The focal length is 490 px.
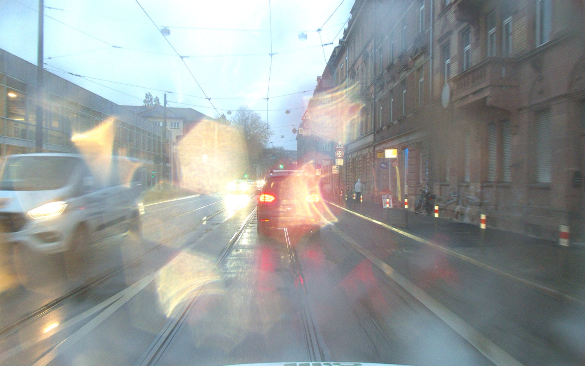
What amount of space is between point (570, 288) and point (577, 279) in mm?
697

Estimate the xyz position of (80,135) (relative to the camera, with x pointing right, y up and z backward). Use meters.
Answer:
(-14.04, 2.76, -31.84)

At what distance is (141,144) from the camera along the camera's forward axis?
4708cm

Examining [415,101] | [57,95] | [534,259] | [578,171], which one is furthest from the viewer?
[57,95]

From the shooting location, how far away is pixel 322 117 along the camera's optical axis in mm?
35220

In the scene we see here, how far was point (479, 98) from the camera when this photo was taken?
50.0 feet

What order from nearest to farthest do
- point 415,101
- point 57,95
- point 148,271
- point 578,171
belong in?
point 148,271, point 578,171, point 415,101, point 57,95

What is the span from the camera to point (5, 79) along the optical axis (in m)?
23.2

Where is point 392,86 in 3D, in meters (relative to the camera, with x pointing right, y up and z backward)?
(5.85, 5.45, -30.14)

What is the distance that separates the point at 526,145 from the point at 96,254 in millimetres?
11617

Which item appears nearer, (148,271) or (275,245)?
(148,271)

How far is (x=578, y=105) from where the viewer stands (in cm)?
1195

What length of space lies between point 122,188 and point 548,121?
440 inches

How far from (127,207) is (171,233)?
2.70 meters

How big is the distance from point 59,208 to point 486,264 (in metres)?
8.26

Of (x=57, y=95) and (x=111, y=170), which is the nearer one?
(x=111, y=170)

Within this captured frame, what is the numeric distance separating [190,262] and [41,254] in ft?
8.46

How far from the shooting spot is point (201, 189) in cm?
5297

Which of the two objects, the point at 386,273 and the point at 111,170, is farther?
the point at 111,170

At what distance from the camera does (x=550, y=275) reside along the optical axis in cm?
796

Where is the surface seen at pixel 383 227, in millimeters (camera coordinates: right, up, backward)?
(3000, -1566, -17095)

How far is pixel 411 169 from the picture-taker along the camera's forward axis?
1013 inches

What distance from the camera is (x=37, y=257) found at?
27.6ft
